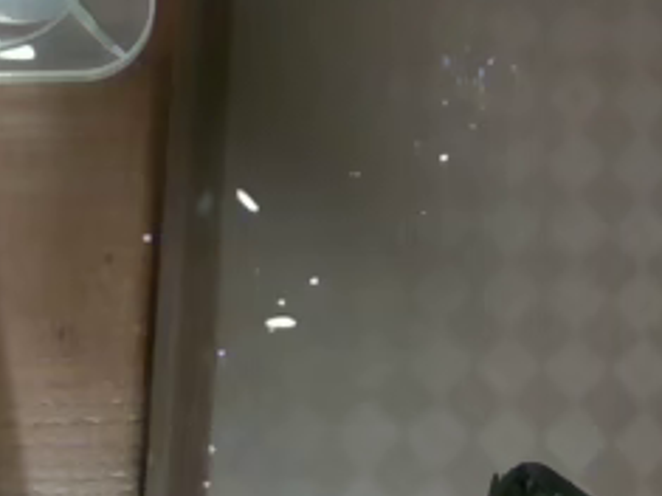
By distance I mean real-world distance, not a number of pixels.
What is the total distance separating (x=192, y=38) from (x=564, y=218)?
4.15 inches

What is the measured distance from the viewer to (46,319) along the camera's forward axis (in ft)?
0.708

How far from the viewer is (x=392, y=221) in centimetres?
23.3

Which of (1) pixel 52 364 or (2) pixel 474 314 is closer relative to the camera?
(1) pixel 52 364

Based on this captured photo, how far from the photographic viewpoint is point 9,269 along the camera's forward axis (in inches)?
8.47

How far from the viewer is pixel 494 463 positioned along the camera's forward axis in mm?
233

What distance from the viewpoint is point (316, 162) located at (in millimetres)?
231

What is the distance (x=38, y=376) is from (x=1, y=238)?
0.034 m

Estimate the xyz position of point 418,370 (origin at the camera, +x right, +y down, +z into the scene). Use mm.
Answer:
(20, 30, 231)

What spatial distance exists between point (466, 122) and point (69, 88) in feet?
0.333

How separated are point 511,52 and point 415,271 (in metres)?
0.064

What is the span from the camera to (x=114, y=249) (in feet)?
0.724

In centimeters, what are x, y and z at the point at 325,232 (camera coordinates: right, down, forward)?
(-0.2, -0.4, 23.0)

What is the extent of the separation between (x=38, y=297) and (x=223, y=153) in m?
0.057

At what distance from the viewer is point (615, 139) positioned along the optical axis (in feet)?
0.814

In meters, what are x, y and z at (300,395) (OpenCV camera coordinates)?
(-0.008, 0.036, 0.225)

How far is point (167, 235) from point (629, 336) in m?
0.120

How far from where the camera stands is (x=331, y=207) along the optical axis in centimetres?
23.0

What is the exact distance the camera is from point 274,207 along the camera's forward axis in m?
0.228
